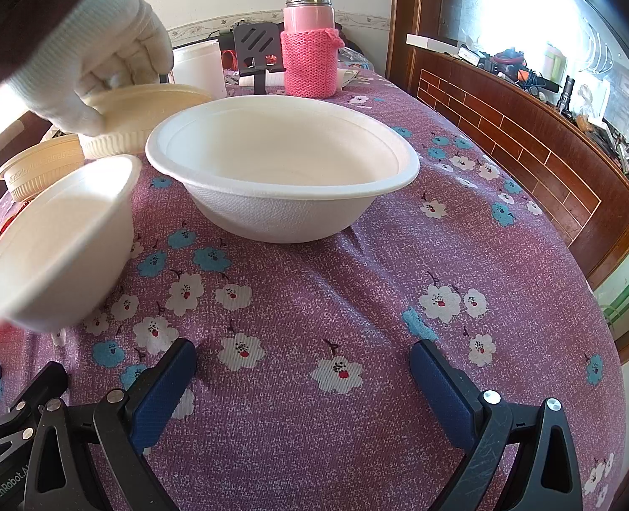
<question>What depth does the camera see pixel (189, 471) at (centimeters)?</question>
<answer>7.2 centimeters</answer>
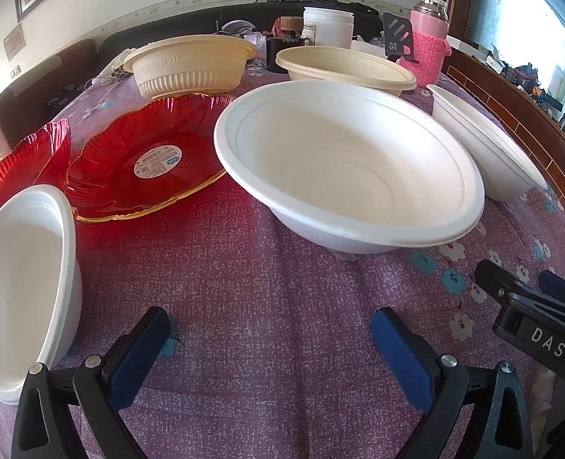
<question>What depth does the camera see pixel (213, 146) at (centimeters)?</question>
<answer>18.9 centimeters</answer>
